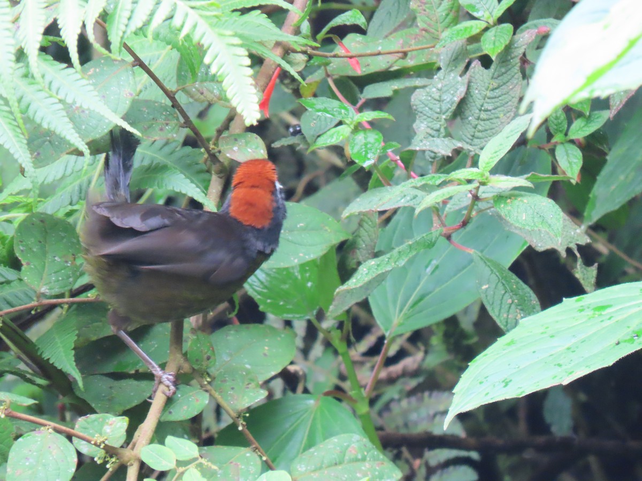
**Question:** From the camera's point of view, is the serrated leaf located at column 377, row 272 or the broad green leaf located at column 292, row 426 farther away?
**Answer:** The broad green leaf

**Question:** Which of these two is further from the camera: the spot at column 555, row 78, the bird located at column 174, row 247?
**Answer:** The bird located at column 174, row 247

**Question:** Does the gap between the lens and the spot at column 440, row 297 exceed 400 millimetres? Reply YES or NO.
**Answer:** YES

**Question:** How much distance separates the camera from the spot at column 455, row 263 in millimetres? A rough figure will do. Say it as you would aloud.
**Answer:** Five hundred forty millimetres

